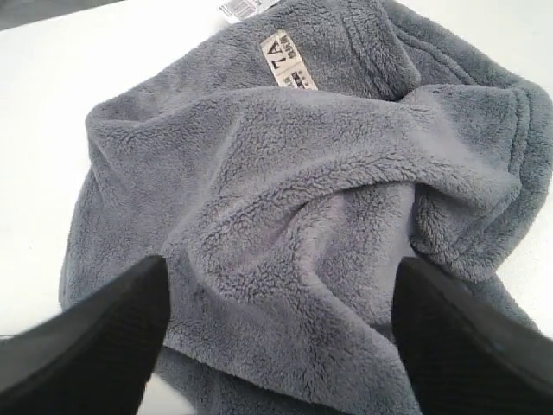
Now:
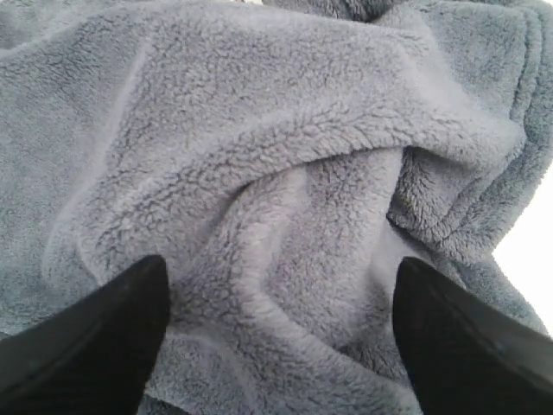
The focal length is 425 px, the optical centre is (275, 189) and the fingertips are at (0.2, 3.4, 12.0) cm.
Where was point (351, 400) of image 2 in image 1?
[375, 354]
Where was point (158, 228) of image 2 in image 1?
[245, 232]
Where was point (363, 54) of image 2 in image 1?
[383, 120]
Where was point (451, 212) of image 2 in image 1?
[459, 239]
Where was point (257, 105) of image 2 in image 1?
[311, 154]
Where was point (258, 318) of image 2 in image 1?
[312, 287]
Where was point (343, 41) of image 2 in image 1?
[370, 112]
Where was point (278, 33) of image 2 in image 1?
[327, 108]
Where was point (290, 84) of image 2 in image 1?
[334, 140]
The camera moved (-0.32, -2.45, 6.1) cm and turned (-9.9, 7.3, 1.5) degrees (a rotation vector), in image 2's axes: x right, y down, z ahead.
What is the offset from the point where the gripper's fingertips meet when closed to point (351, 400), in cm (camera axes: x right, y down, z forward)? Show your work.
In image 1: (375, 354)
Lens distortion: small
Without the rotation = (375, 354) rotated by (9.9, -7.3, -1.5) degrees = (319, 270)
Shift in y = 270 - 400 = -130 px
Pixels from centre = 270 - 189 = 81 px
Depth = (focal length * move down - pixels from centre * move ahead) / shift = (425 * (-2.45) - 81 * 6.1) / (-130) = (-1041.25 - 494.1) / (-130) = -1535.35 / (-130) = 11.8 cm
Right of the camera = (x - centre x) * depth / focal length = (351 - 275) * 11.8 / 425 = 2.1 cm
Down from the camera = (y - centre y) * depth / focal length = (400 - 189) * 11.8 / 425 = 5.9 cm
Offset = (right, down, depth) - fingertips = (2.1, 5.9, 11.8) - (0.2, 3.4, 12.0) = (1.9, 2.5, -0.2) cm
If I closed now, would that point be between the fingertips? no
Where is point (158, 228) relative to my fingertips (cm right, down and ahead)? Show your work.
In image 1: (245, 232)
Lens distortion: small
Without the rotation = (245, 232) rotated by (9.9, -7.3, -1.5) degrees = (190, 160)
Shift in y = 160 - 228 = -68 px
Pixels from centre = 160 - 189 = -29 px
Depth = (focal length * move down - pixels from centre * move ahead) / shift = (425 * (-2.45) - (-29) * 6.1) / (-68) = (-1041.25 - (-176.9)) / (-68) = -864.35 / (-68) = 12.7 cm
Right of the camera = (x - centre x) * depth / focal length = (158 - 275) * 12.7 / 425 = -3.5 cm
Down from the camera = (y - centre y) * depth / focal length = (228 - 189) * 12.7 / 425 = 1.2 cm
Offset = (right, down, depth) - fingertips = (-3.5, 1.2, 12.7) - (0.2, 3.4, 12.0) = (-3.7, -2.2, 0.7) cm
If I closed now, would that point be between the fingertips? maybe
